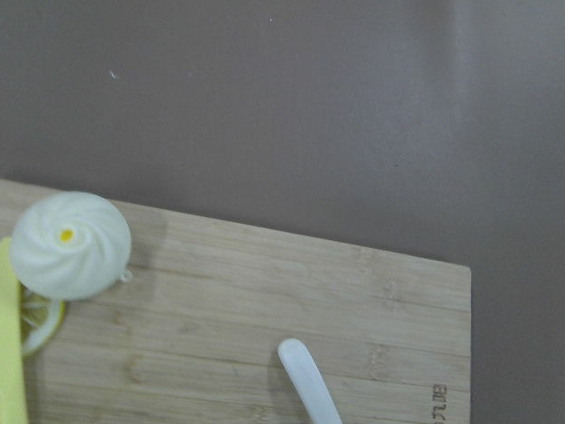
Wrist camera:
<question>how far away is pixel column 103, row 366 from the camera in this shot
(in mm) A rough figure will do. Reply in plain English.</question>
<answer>Measured from the camera, pixel column 103, row 366 is 231 mm away.</answer>
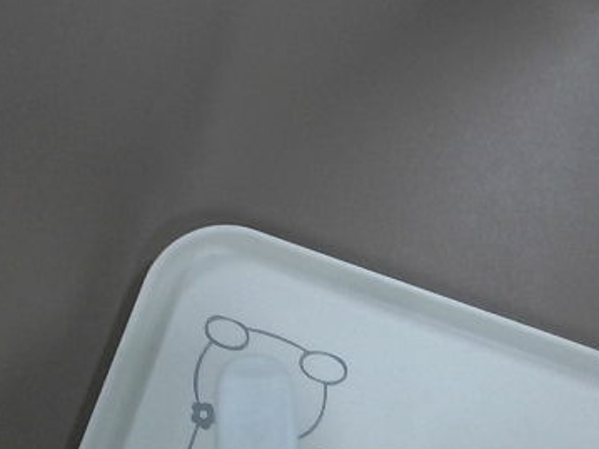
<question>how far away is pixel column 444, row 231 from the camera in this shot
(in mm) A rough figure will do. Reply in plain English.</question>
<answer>Measured from the camera, pixel column 444, row 231 is 347 mm away.</answer>
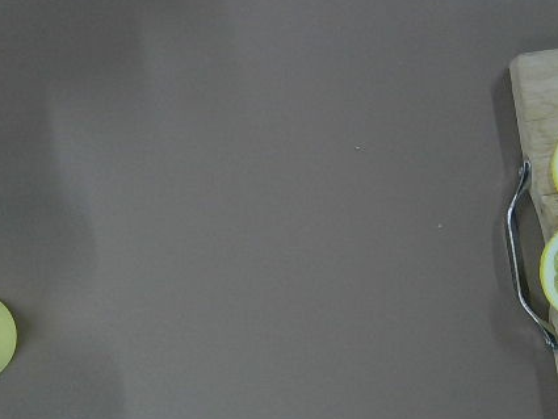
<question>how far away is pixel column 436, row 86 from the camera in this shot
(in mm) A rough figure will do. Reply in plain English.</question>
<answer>Measured from the camera, pixel column 436, row 86 is 377 mm away.</answer>
